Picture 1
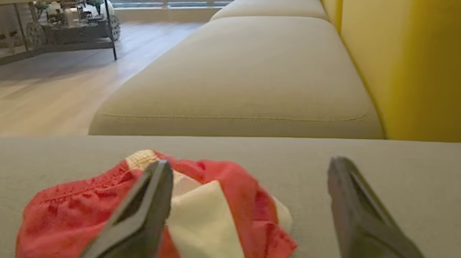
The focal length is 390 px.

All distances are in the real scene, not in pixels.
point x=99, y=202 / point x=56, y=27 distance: 306.0 cm
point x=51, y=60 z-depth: 265.4 cm
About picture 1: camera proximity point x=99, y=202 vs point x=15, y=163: Point x=99, y=202
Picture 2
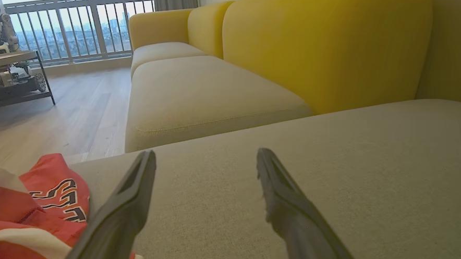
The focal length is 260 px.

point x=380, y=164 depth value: 38.4 cm
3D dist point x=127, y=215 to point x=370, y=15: 80.4 cm
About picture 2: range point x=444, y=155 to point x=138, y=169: 47.4 cm
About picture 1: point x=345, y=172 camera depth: 9.7 cm
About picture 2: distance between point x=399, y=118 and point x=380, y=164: 21.4 cm
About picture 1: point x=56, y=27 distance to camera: 295.7 cm
